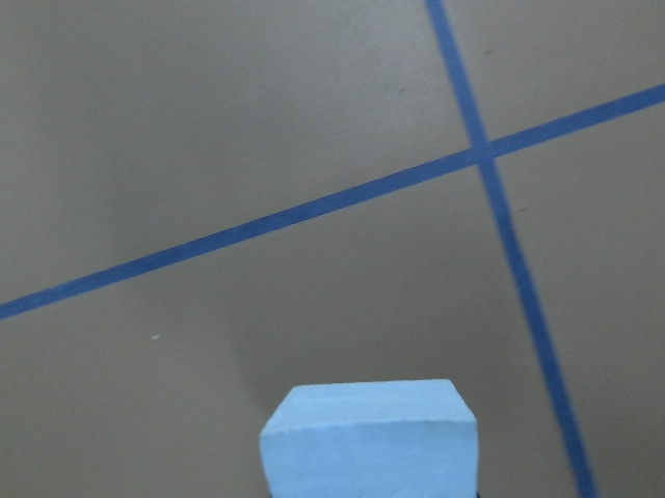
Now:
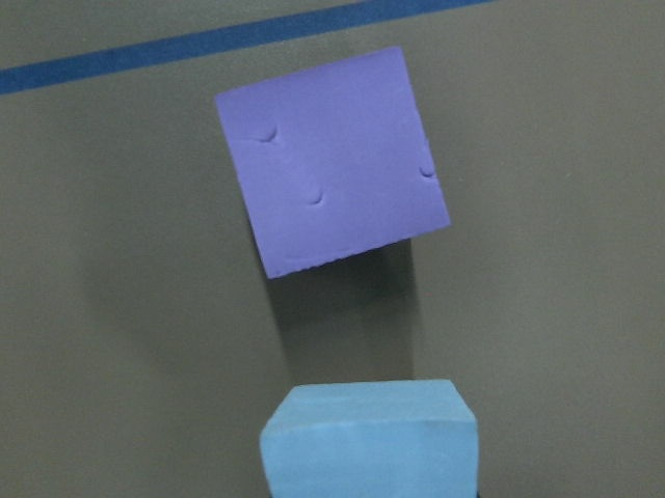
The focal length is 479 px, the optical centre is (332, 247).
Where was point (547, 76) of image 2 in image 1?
out of view
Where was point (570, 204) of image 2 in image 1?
out of view
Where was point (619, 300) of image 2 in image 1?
out of view
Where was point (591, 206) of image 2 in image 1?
out of view
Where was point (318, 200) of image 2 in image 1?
out of view
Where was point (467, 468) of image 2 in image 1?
moved
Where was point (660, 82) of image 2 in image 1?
out of view
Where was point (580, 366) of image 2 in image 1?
out of view
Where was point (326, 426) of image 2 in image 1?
moved
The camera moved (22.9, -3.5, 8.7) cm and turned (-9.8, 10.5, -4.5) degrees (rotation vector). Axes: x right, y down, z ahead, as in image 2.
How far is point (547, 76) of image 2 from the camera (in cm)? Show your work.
In image 1: out of view, so can't triangulate
Depth by eye ~ 21.5 cm
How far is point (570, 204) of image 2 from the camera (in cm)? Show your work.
In image 1: out of view, so can't triangulate
Depth by eye ~ 21.8 cm
